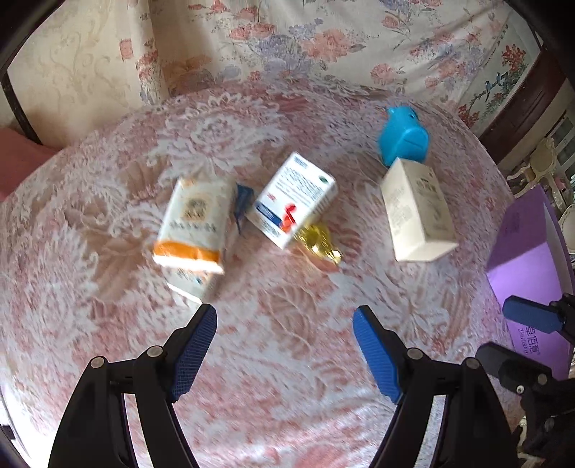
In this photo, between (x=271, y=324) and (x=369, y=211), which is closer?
(x=271, y=324)

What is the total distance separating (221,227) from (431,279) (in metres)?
0.219

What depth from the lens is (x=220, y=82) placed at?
17.76 inches

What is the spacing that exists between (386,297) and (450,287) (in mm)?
97

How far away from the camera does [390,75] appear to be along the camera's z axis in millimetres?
505

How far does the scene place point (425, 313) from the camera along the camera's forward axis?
0.188m

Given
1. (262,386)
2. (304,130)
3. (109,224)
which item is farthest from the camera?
(304,130)

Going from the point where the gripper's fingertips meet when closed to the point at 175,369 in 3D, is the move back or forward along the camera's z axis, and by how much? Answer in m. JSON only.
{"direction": "back", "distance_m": 0.068}

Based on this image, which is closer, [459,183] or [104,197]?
[104,197]

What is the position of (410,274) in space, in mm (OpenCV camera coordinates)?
(132, 28, 202)

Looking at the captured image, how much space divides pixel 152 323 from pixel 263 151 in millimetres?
218

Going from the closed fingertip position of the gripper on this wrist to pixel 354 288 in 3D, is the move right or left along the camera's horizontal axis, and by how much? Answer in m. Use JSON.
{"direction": "right", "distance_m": 0.064}

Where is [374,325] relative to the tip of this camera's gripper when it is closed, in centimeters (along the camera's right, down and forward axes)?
(4.1, 0.1, -4.0)

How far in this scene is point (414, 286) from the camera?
198 millimetres

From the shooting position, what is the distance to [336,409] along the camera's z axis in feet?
0.489

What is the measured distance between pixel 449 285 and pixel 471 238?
0.339 ft

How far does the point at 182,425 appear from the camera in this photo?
13.2cm

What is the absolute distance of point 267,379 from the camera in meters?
0.157

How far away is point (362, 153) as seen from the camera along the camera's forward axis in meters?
0.261

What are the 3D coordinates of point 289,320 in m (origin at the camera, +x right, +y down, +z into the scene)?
(0.005, 0.060, 0.177)

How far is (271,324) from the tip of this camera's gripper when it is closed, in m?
0.054

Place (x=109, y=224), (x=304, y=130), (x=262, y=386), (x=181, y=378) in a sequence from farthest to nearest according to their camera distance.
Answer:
(x=304, y=130)
(x=109, y=224)
(x=262, y=386)
(x=181, y=378)

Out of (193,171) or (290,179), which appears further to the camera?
(193,171)

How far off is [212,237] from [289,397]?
0.463 feet

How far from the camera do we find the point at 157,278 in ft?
0.589

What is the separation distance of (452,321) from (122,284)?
35.3 cm

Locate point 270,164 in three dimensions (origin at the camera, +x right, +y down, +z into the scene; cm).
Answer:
(-1.5, -9.2, 23.6)
